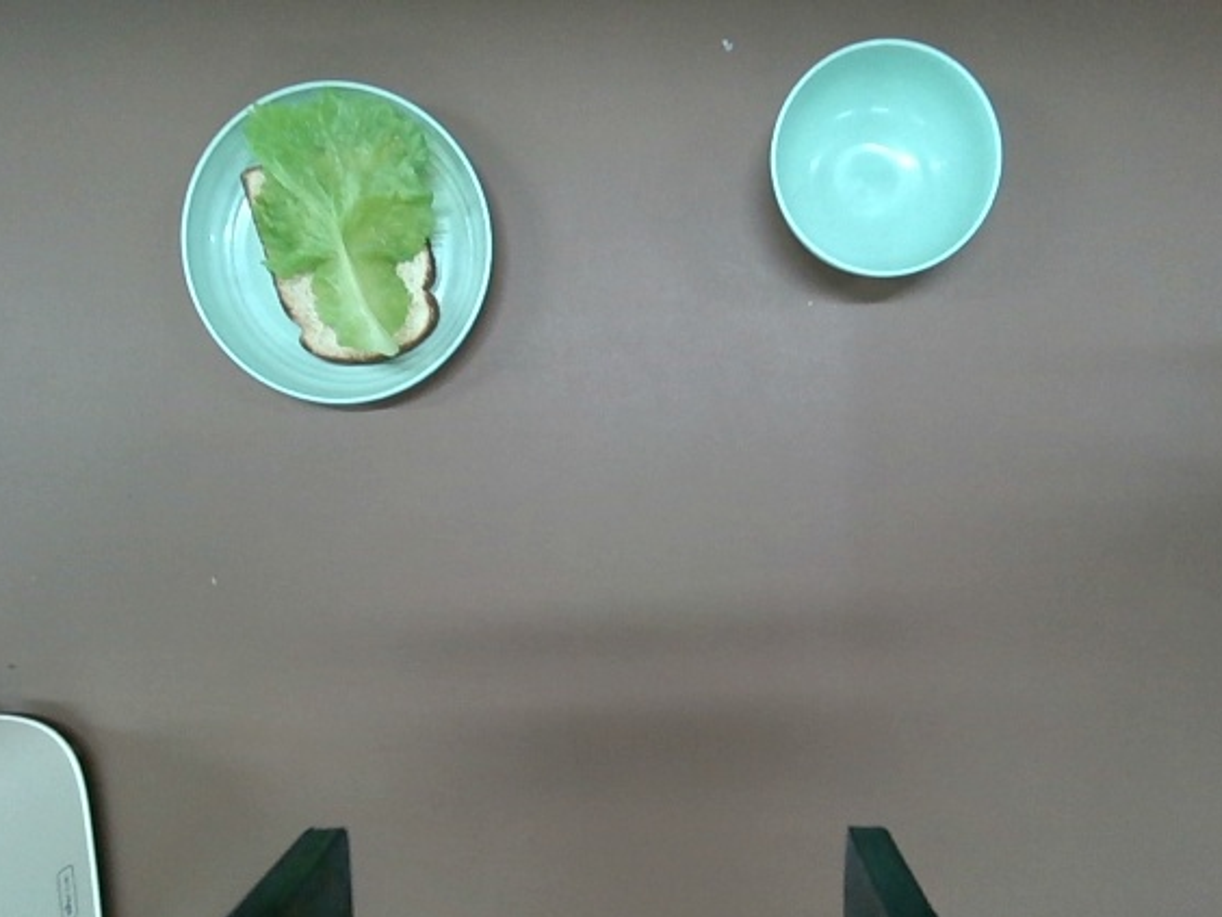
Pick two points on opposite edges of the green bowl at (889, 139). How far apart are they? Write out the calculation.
True size ≈ 13.7 cm
Opposite edges: (770, 158), (999, 158)
Apparent size = 999 − 770 = 229 px
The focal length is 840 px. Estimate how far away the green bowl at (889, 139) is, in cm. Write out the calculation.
Distance = focal length × true size ÷ apparent size = 840 × 13.7 ÷ 229 = 50.3 cm
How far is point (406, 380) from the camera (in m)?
0.546
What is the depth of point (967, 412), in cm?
55.3
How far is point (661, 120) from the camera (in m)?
0.542
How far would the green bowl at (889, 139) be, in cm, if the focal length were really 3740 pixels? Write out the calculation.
Distance = focal length × true size ÷ apparent size = 3740 × 13.7 ÷ 229 = 223.7 cm
